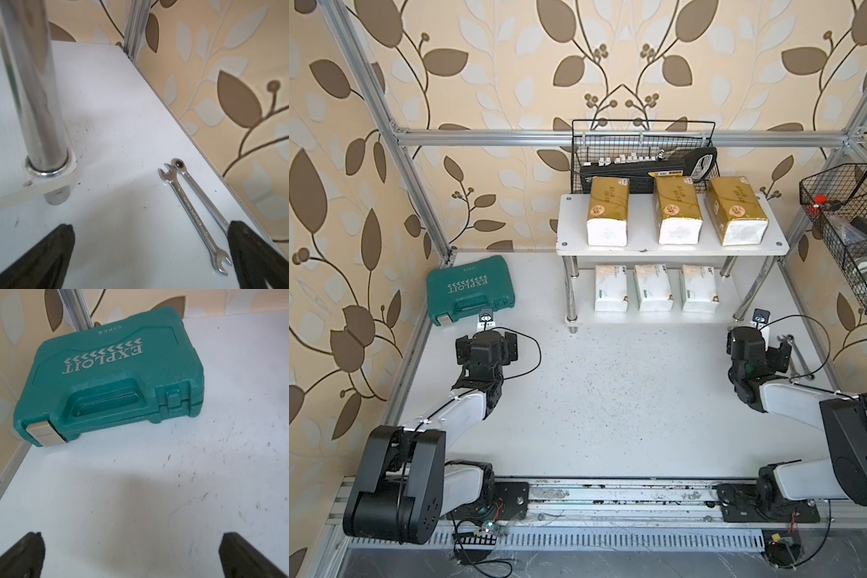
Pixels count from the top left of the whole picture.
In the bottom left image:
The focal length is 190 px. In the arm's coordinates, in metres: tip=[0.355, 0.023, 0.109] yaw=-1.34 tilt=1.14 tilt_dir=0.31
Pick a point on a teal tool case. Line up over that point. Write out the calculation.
Teal tool case: pixel (111, 384)
Going straight down, the gripper lands at: (151, 565)
Offset right in the image ≈ -0.032 m
Offset up in the image ≈ 0.177 m
Image right, in the arm's axes = (cos(yaw), sin(yaw)) = (cos(-1.34), sin(-1.34)) = (0.229, -0.973)
Image up, in the arm's axes = (-sin(yaw), cos(yaw)) = (0.973, 0.229)
Move = offset right × image right + offset up × image up = -0.032 × (0.229, -0.973) + 0.177 × (0.973, 0.229) = (0.165, 0.072) m
New position = tip + move = (0.355, 0.023) + (0.165, 0.072) = (0.520, 0.095) m
Length of the move = √(0.165² + 0.072²) = 0.180 m
Lined up before moving (within 0.02 m)? 0.180 ≥ 0.02, so no
